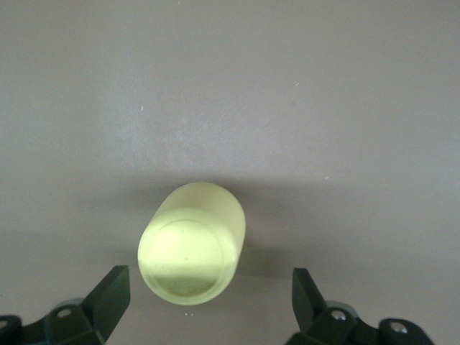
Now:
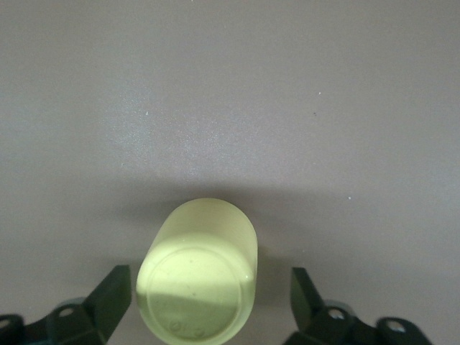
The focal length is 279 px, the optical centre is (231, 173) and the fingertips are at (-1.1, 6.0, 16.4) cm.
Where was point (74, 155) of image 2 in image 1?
[78, 148]
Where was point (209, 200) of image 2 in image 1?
[201, 183]
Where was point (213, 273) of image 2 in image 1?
[201, 240]
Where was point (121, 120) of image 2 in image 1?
[119, 115]
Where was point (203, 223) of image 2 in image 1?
[193, 201]
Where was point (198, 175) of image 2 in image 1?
[190, 161]
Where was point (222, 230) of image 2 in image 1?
[210, 206]
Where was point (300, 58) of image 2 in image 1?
[279, 52]
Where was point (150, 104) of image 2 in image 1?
[145, 99]
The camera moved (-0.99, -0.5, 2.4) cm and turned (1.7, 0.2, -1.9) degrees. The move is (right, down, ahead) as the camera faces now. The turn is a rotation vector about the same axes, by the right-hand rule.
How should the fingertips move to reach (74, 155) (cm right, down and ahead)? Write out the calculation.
Same point in image 1: (78, 148)
Lens distortion: small
Without the rotation = (78, 148) rotated by (-1.7, -0.2, 1.9) degrees = (78, 151)
Shift in x = 78 - 74 = 4 px, too small to triangulate
Depth by eye: about 20.6 cm
Right of the camera = (x - centre x) * depth / focal length = (74 - 231) * 20.6 / 279 = -11.6 cm
Down from the camera = (y - centre y) * depth / focal length = (155 - 173) * 20.6 / 279 = -1.3 cm
Offset = (right, down, depth) - fingertips = (-11.6, -1.3, 20.6) - (-1.1, 6.0, 16.4) = (-10.5, -7.3, 4.2) cm
Would closing now pinch that exact spot? no
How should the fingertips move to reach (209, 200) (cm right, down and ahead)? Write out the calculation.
Same point in image 1: (201, 183)
Lens distortion: small, but the parallax is too slight for a reliable depth
Depth by eye: about 20.0 cm
Right of the camera = (x - centre x) * depth / focal length = (209 - 231) * 20.0 / 279 = -1.6 cm
Down from the camera = (y - centre y) * depth / focal length = (200 - 173) * 20.0 / 279 = 1.9 cm
Offset = (right, down, depth) - fingertips = (-1.6, 1.9, 20.0) - (-1.1, 6.0, 16.4) = (-0.5, -4.1, 3.6) cm
Would closing now pinch that exact spot? no
